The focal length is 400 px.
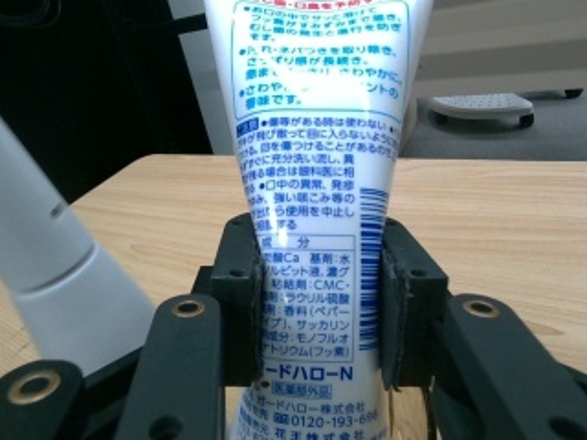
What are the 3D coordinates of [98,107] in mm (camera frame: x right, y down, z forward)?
(-654, -378, 1302)

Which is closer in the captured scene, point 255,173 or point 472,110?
point 255,173

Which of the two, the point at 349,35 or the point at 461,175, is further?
the point at 461,175

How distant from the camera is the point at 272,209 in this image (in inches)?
3.29

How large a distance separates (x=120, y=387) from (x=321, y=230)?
4.7cm

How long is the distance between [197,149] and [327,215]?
1.498 metres

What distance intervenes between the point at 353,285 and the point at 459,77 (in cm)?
128.6

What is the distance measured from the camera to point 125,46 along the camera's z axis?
121.3cm

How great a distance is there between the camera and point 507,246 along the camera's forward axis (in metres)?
0.267

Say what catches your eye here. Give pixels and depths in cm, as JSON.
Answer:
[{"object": "white toothpaste tube", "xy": [314, 184], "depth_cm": 8.2}]

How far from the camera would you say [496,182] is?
0.330 m

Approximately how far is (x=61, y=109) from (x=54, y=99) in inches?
1.34

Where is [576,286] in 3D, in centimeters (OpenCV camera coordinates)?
(15.9, 3.8, 22.9)

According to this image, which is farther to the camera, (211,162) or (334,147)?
(211,162)

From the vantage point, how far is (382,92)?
0.275 feet

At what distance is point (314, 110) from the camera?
0.082 metres

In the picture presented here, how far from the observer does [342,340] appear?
0.270 feet

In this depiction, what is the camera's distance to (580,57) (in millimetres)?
1050
